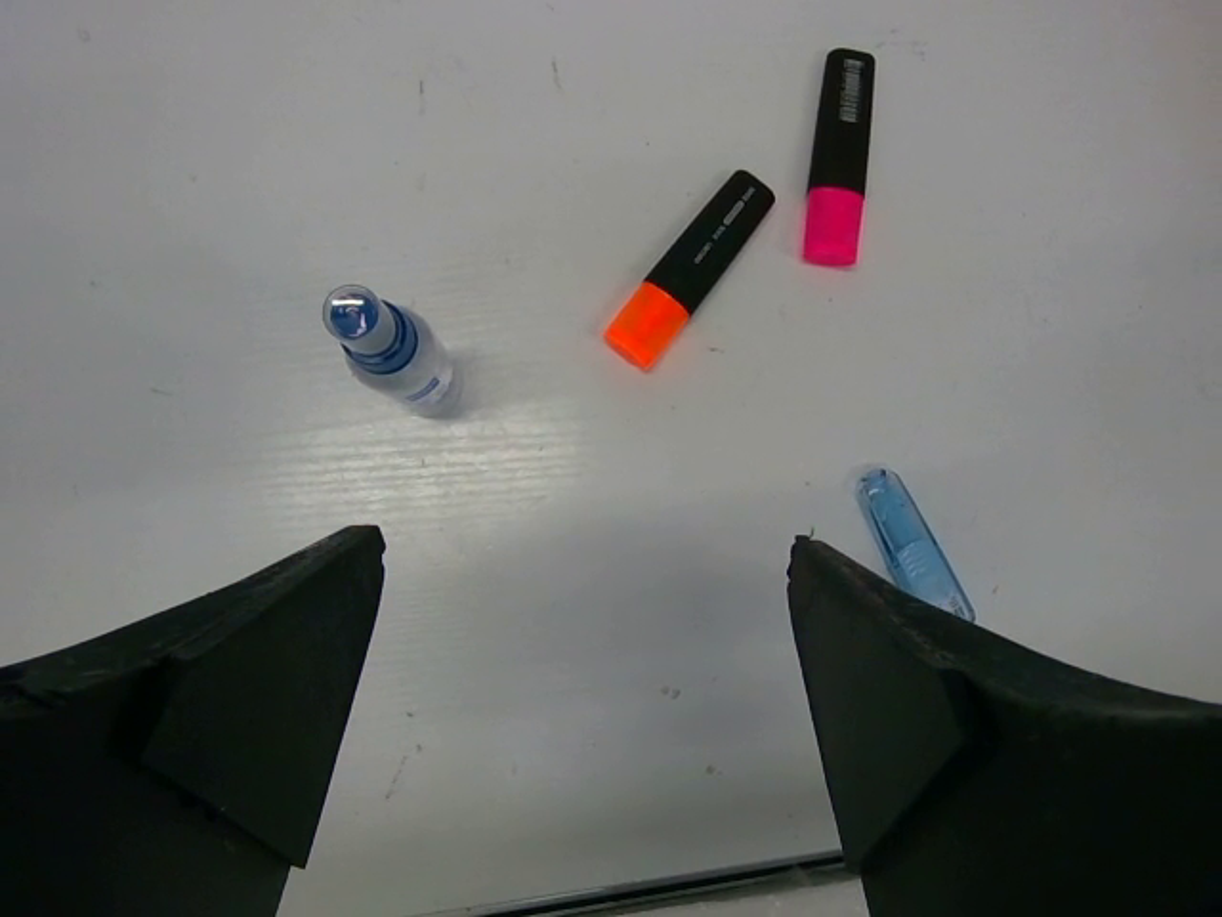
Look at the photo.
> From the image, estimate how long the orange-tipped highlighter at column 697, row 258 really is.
10.5 cm
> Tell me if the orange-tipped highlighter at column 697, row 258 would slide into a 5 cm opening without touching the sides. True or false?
true
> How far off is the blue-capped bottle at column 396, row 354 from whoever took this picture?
23.9 cm
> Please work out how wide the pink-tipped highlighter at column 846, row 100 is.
2.6 cm
